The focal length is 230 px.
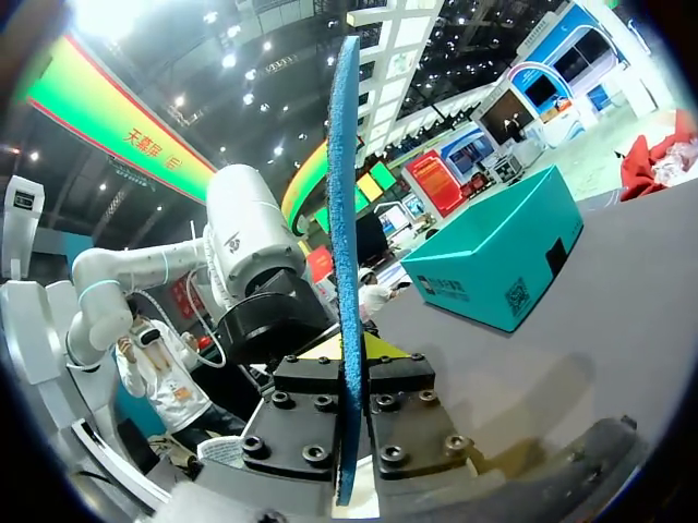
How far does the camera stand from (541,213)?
10.88 inches

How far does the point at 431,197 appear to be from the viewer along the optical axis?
7410mm

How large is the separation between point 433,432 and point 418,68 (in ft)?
28.708

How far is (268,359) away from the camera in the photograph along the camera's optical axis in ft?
0.543

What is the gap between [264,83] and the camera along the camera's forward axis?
171.29 inches

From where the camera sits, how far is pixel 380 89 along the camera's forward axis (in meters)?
6.303

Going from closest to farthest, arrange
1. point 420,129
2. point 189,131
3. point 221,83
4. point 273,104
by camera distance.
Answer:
point 221,83 → point 189,131 → point 273,104 → point 420,129

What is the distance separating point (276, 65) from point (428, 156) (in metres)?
5.667

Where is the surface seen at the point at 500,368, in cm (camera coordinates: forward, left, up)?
(22.0, -18.3, -14.8)

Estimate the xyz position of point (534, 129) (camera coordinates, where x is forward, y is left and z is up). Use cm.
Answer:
(384.5, -451.3, 304.6)

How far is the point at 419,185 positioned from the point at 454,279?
7.813 meters

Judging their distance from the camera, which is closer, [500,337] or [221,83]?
[500,337]

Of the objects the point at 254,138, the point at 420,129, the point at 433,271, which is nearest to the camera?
the point at 433,271

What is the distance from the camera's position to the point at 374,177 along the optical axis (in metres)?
8.056

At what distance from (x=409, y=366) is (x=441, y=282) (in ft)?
1.212

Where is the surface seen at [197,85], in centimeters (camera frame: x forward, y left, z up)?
(328.7, 352.3, 373.2)

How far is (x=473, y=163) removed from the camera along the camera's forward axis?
21.798ft

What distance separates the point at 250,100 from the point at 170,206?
3877 millimetres

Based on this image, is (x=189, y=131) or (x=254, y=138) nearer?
(x=189, y=131)

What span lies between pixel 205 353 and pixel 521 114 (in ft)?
24.771

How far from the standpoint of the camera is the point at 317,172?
7.395 m

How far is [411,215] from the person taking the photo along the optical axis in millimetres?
7682
